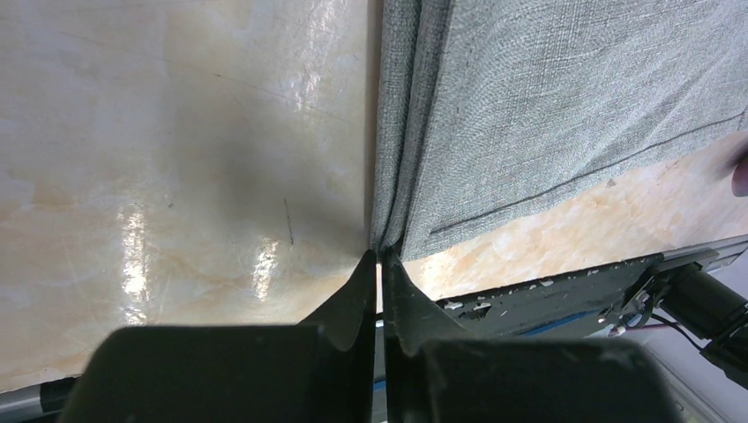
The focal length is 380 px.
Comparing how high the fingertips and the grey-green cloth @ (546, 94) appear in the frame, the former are lower.
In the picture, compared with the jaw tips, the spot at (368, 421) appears lower.
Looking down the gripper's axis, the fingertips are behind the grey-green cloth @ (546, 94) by 4.1 centimeters.
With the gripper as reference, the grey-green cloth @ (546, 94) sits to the right.
